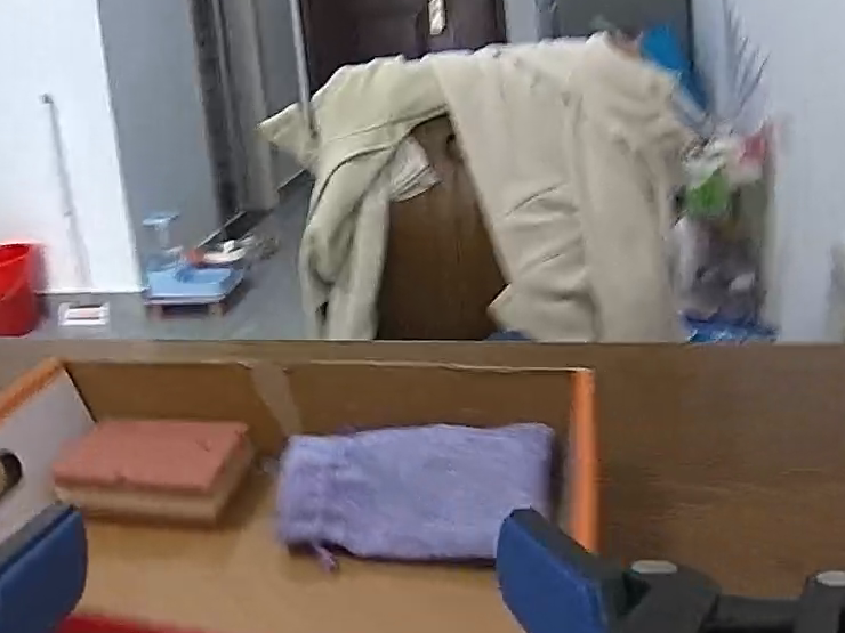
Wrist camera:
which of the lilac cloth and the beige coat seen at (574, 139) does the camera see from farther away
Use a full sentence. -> Comparing how far the lilac cloth and the beige coat seen at (574, 139) are from the camera, the farther is the beige coat.
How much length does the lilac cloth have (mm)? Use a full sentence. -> Measured along its longest side, the lilac cloth is about 137 millimetres.
